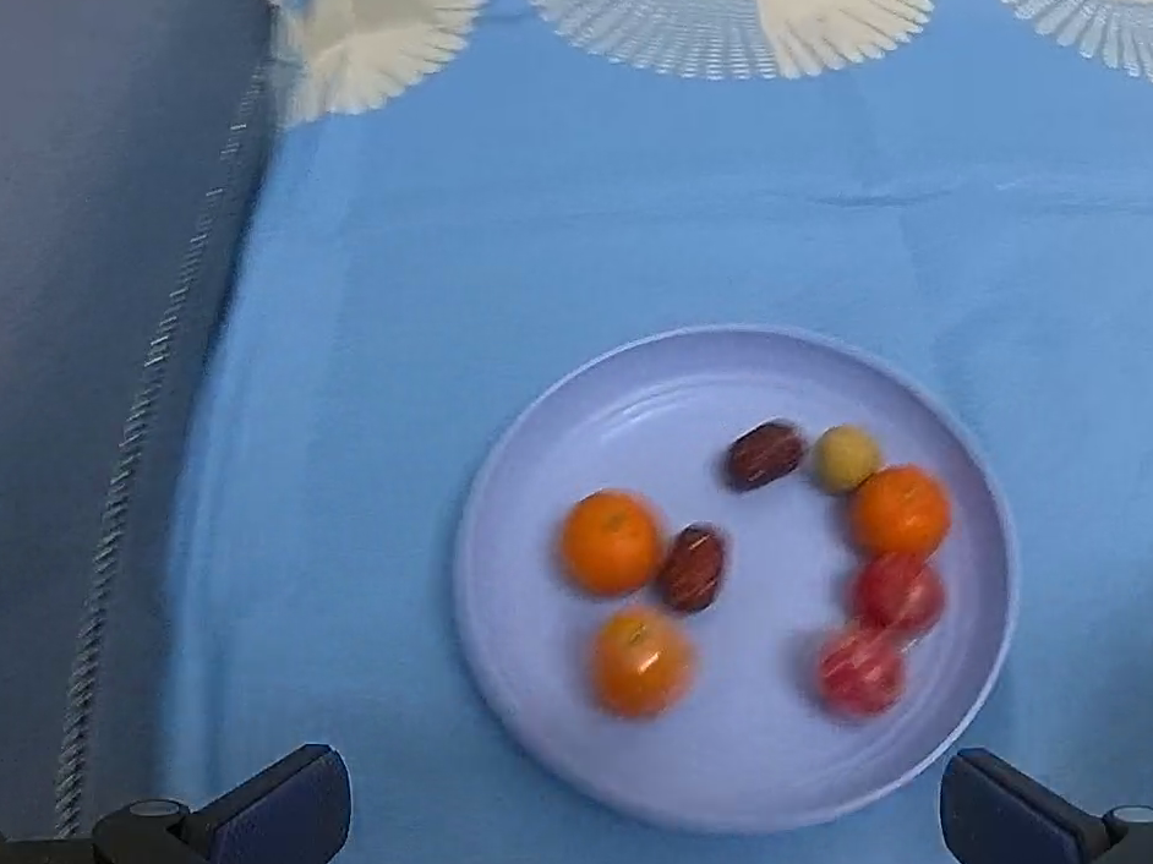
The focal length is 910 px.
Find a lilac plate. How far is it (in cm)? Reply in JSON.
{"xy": [749, 753], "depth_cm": 31.3}
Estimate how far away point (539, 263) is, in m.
0.43
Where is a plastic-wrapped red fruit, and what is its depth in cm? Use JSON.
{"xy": [858, 670], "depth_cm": 30.0}
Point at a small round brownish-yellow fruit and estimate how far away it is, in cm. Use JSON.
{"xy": [845, 454], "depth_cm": 34.5}
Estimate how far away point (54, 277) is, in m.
0.30
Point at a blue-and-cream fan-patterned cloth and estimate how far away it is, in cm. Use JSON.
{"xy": [933, 52], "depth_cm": 49.4}
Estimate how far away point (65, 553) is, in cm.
29.2
